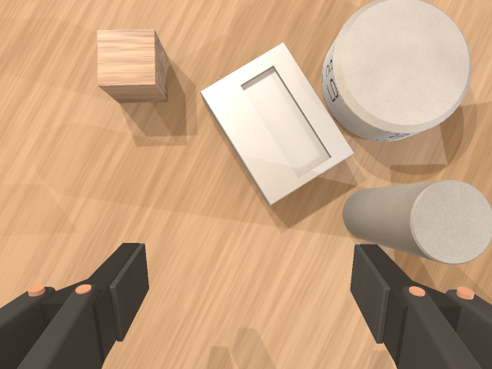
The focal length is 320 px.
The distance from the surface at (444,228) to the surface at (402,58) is 11cm.
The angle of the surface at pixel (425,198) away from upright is 89°.
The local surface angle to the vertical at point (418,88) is 90°.
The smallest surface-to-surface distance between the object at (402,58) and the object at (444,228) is 3cm.
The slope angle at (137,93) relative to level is 90°.
